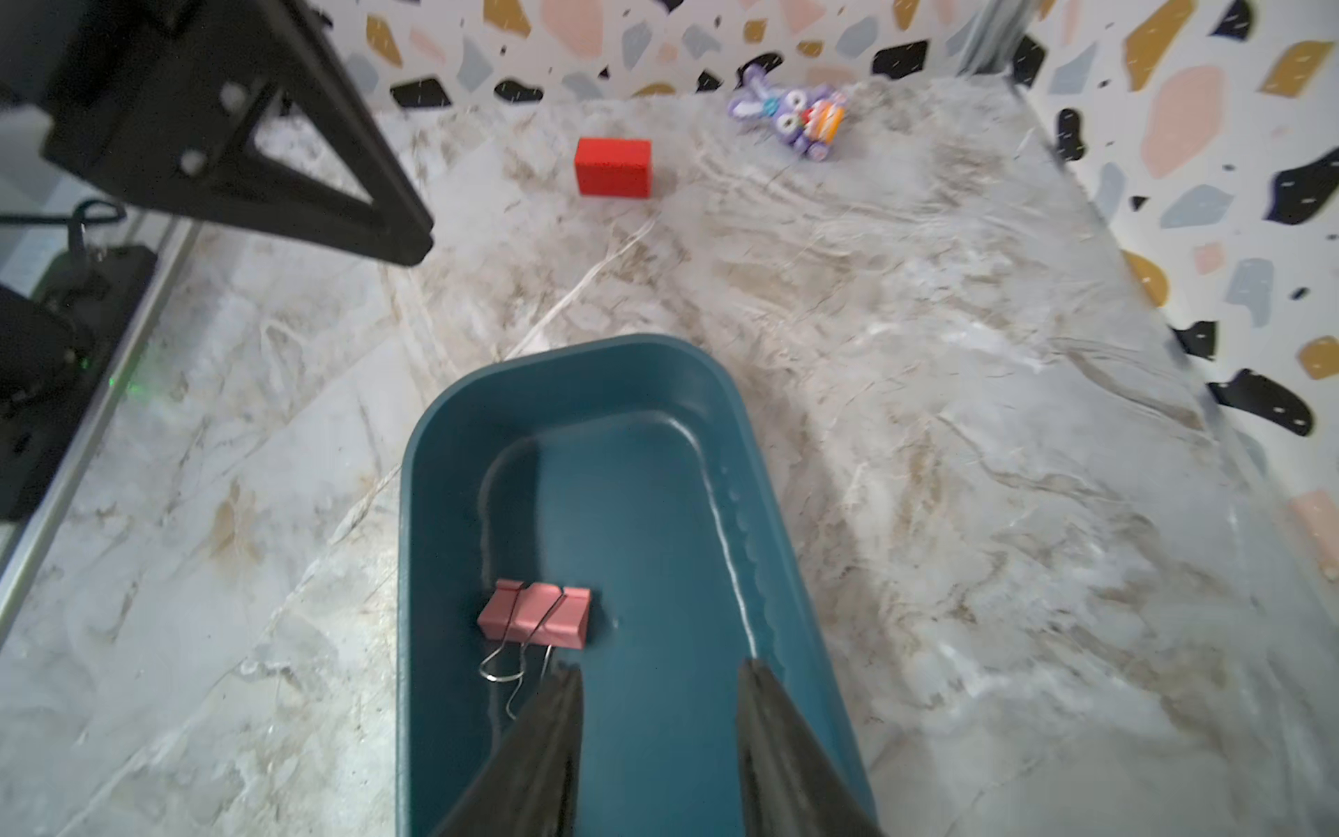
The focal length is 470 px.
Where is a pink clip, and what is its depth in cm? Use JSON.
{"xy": [518, 605], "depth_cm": 23.8}
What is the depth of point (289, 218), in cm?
15.0
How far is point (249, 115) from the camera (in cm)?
12.9
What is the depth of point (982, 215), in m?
0.37
